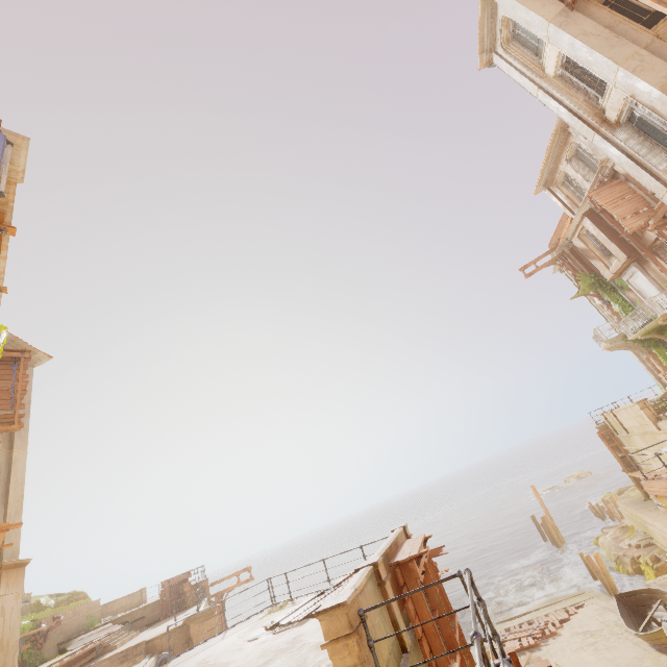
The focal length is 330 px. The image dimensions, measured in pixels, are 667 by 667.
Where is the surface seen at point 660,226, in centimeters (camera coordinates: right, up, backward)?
(1690, 553, -1725)

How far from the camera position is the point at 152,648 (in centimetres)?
1544

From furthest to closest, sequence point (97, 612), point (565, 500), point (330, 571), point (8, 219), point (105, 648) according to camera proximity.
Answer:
1. point (330, 571)
2. point (565, 500)
3. point (97, 612)
4. point (105, 648)
5. point (8, 219)

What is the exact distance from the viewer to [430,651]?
7.00 metres

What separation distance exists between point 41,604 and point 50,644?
802 centimetres

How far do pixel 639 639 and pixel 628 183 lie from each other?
828 inches

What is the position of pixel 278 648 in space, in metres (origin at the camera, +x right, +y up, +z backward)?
(-1.37, -7.91, -8.37)

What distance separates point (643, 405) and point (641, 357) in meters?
12.3

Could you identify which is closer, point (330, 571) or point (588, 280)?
point (588, 280)

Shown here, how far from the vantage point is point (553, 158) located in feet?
74.0

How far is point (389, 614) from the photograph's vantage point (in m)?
6.46

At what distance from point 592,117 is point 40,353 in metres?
26.2

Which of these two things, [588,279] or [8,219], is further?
[588,279]

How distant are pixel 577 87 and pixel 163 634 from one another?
31.0 m

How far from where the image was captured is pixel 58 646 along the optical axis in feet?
57.9

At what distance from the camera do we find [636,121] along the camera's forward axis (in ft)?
42.0

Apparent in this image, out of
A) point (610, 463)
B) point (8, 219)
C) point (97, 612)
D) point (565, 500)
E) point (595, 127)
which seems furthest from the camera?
point (610, 463)

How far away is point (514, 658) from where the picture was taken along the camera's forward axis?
14.4ft

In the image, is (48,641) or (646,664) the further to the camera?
(48,641)

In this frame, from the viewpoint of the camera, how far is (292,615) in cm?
1068

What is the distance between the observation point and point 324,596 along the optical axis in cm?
1148

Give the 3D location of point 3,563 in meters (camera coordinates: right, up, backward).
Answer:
(-10.66, -7.43, -10.78)

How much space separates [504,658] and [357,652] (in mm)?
1852
